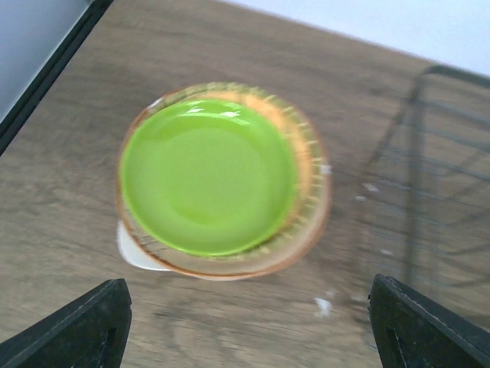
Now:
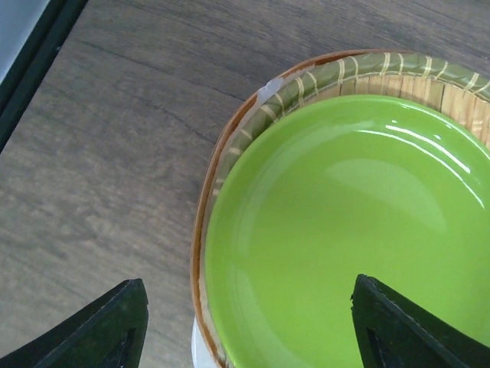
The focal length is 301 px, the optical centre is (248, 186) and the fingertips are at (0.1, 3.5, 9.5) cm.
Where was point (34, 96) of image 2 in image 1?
[21, 128]
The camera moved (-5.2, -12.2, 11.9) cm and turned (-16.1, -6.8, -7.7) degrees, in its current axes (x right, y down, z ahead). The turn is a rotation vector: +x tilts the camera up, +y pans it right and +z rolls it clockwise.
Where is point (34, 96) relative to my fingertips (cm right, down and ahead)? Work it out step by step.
Same point in image 1: (21, 128)
Lens distortion: small
With the camera's turn undone = (21, 128) rotated by (16.1, 6.8, 7.7) degrees = (67, 12)
Disparity in y = 12 - 96 = -84 px
Pixels from centre = 12 - 186 = -174 px
Depth = (focal length · move down - pixels from centre · move ahead) / disparity = (301 · (-12.2) - (-174) · 11.9) / (-84) = (-3672.2 - (-2070.6)) / (-84) = -1601.6 / (-84) = 19.1 cm
Right of the camera ≈ -13.8 cm
Down from the camera ≈ -5.8 cm
Offset = (right, down, depth) - fingertips = (-13.8, -5.8, 19.1) - (0.1, 3.5, 9.5) = (-13.9, -9.3, 9.6) cm
Between the fingers? no
